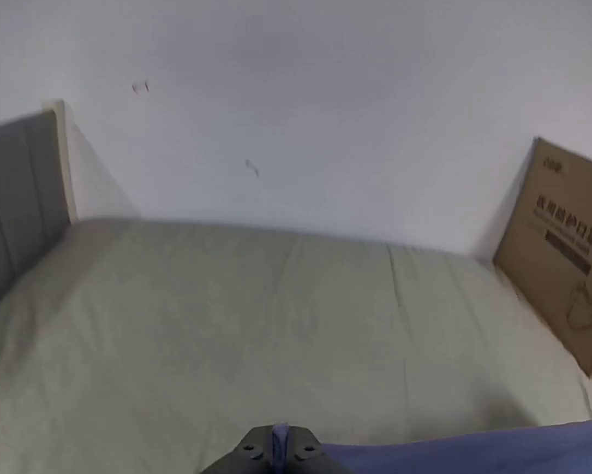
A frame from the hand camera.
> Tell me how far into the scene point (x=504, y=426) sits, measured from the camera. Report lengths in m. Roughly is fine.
0.39
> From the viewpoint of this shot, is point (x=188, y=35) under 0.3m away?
no
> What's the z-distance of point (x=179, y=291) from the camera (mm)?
593
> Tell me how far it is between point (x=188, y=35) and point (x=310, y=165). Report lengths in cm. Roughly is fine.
51
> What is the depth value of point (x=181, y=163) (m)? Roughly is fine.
0.86
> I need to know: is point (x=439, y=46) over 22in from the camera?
yes
